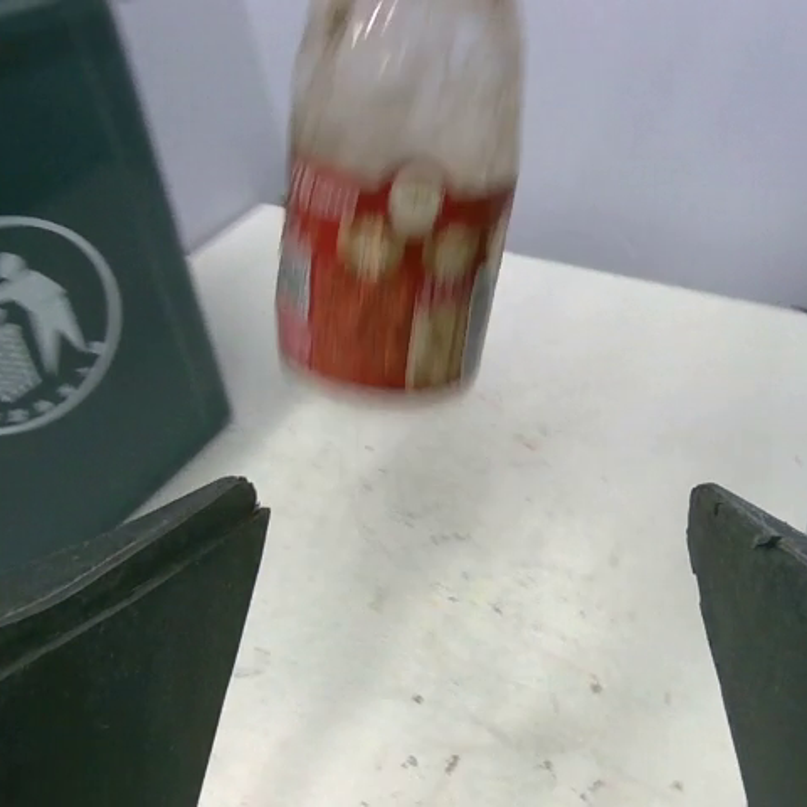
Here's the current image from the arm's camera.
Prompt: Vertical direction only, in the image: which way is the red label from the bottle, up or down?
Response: down

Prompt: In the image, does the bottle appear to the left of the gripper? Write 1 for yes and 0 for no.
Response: 1

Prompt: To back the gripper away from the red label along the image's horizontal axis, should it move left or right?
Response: right

